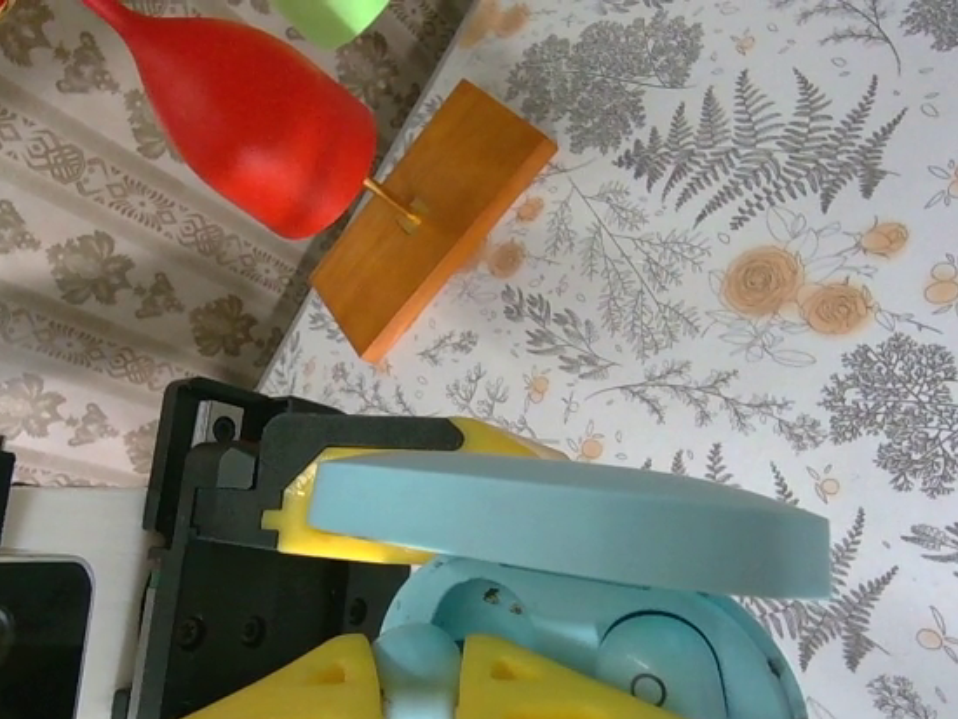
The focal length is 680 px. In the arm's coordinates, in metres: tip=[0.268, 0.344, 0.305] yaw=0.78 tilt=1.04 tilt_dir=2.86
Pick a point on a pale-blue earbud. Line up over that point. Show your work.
Pale-blue earbud: pixel (418, 688)
Spot straight below the gripper: (832, 693)
Offset right in the picture ≈ 0.008 m (measured in the arm's xy plane; from this camera angle, the point appears left of the landing spot)
Offset up in the picture ≈ -0.002 m
Picture right, in the arm's axes = (cos(yaw), sin(yaw)) = (cos(0.78), sin(0.78)) = (0.711, 0.703)
Picture up, in the arm's axes = (-sin(yaw), cos(yaw)) = (-0.703, 0.711)
Move = offset right × picture right + offset up × picture up = 0.008 × (0.711, 0.703) + (-0.002) × (-0.703, 0.711) = (0.007, 0.004) m
New position = tip + move = (0.268, 0.344) + (0.007, 0.004) = (0.275, 0.348) m
Distance to move = √(0.007² + 0.004²) = 0.008 m
Lined up to begin with (within 0.02 m)? 0.008 < 0.02, so yes
